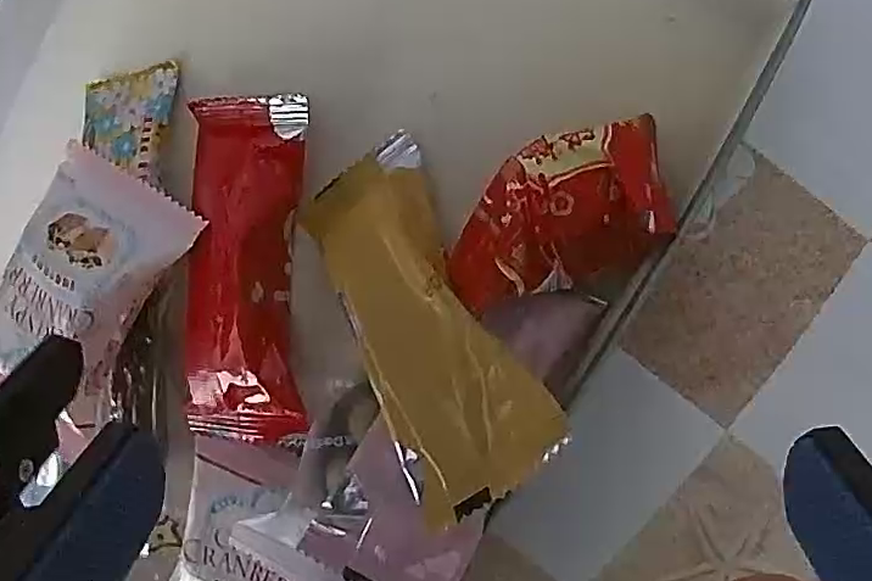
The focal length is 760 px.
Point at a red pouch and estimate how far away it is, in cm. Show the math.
Position in the image: (250, 154)
Opposite edges: (246, 98), (247, 441)
Size in pixels = √((247 − 246)² + (441 − 98)²) = 343 px
True size ≈ 9.4 cm
Depth = focal length × true size ÷ size in pixels = 760 × 9.4 ÷ 343 = 20.8 cm
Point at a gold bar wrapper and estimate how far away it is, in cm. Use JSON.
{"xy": [465, 406], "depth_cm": 16.0}
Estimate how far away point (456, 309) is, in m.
0.169
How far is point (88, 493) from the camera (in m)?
0.085
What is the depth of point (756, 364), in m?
0.189
